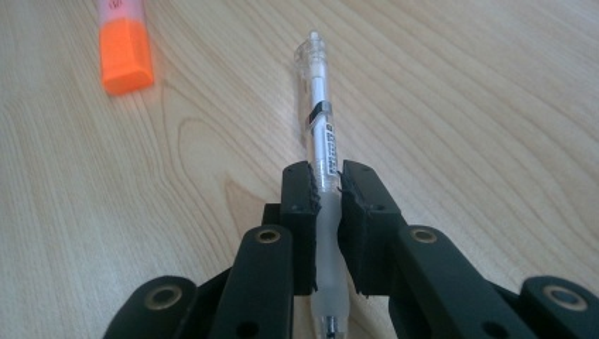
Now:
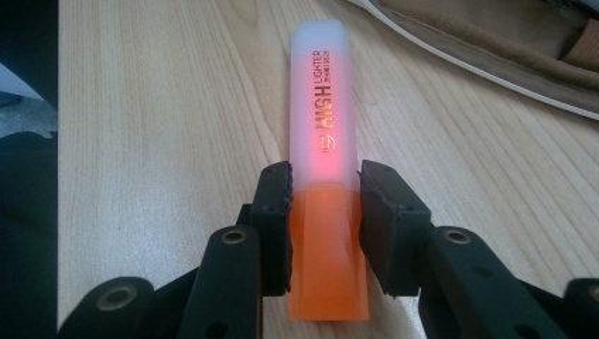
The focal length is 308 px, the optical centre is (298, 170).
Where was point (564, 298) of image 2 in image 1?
on the gripper
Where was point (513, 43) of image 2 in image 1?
out of view
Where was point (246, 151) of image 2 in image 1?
[86, 30]
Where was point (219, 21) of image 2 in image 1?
out of view
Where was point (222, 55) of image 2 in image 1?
out of view
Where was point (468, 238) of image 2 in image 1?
on the gripper
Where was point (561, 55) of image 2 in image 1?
out of view
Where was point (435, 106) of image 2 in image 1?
out of view
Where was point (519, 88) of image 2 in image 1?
out of view
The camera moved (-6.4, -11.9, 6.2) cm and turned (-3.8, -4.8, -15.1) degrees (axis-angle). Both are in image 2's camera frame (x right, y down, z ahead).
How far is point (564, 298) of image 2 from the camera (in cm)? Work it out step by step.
Same point in image 1: it moves with the camera, so can't triangulate
Depth ≈ 5.9 cm
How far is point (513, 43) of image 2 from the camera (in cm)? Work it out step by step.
Same point in image 1: out of view, so can't triangulate
Depth ≈ 12.9 cm
